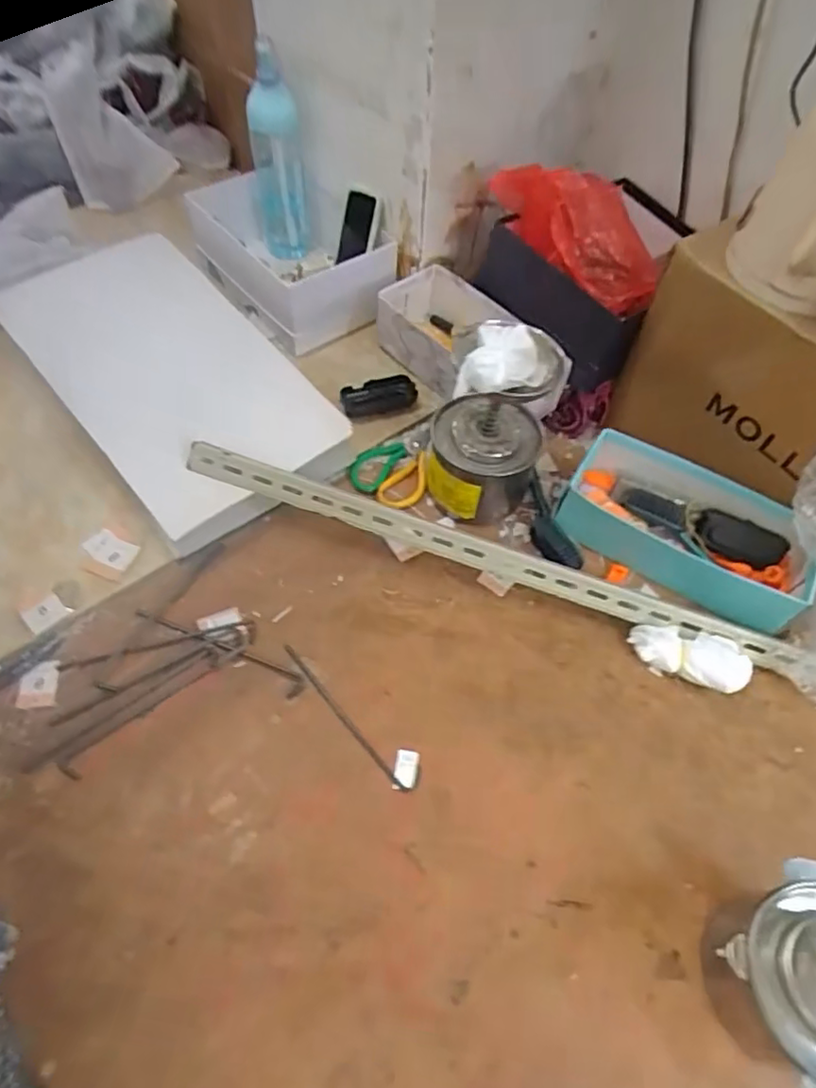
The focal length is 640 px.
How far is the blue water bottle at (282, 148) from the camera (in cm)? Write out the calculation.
Edges: (262, 35), (289, 260)
True size ≈ 38.4 cm
Size in the image = √((289 - 262)² + (260 - 35)²) = 227 px
Distance = focal length · true size / size in the image = 640 · 38.4 / 227 = 108.3 cm
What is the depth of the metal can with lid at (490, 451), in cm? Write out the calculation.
Edges: (484, 393), (484, 525)
True size ≈ 17.8 cm
Size in the image = 525 - 393 = 132 px
Distance = focal length · true size / size in the image = 640 · 17.8 / 132 = 86.3 cm
